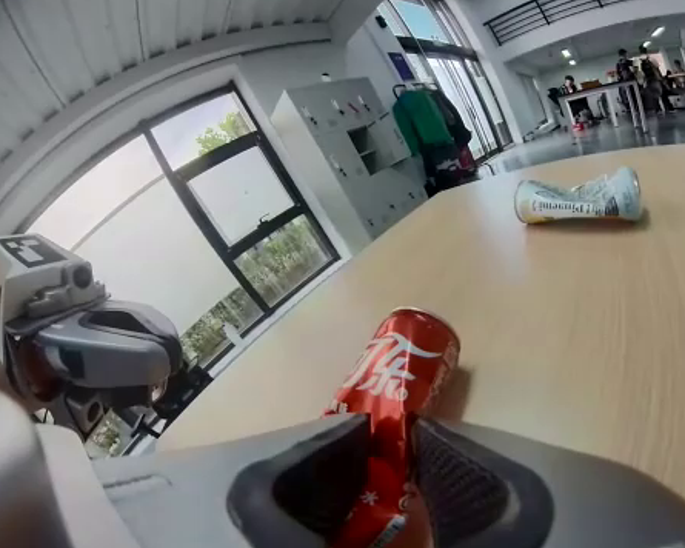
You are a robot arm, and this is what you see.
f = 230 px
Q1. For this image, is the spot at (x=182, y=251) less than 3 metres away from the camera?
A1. Yes

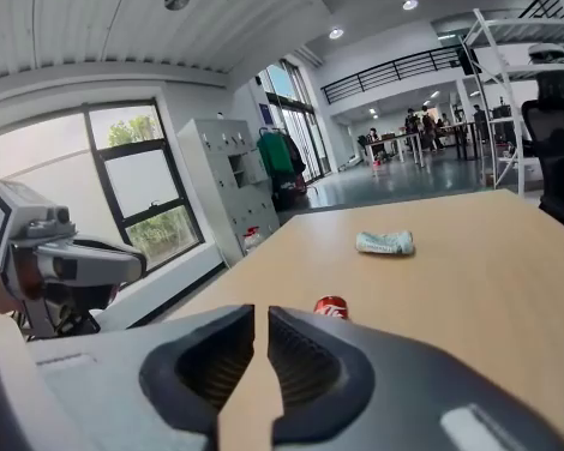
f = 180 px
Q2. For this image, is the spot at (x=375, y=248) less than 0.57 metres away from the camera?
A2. Yes

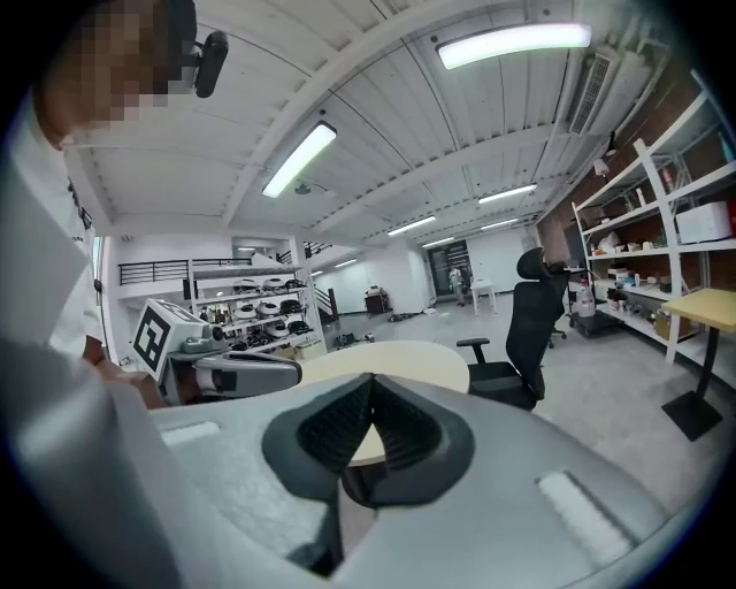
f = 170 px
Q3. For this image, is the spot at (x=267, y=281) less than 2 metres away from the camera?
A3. No

